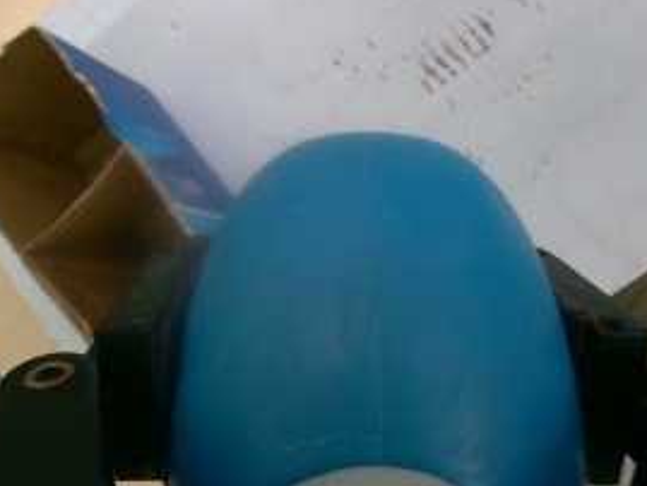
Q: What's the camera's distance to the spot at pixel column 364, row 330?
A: 6.8 cm.
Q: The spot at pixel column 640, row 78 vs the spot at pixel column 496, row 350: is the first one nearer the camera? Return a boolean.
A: False
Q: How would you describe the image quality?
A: Slightly blurry and grainy
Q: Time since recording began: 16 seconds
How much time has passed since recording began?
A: 16 seconds have passed since recording began.
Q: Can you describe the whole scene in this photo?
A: A smooth, rounded blue object is held between black gripper jaws in the foreground. Behind it is a white surface with brownish marks, and an open cardboard box with a blue exterior sits at the left.
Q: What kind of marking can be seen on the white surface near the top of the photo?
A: It has a row of short, brownish streaks with scattered specks around them.
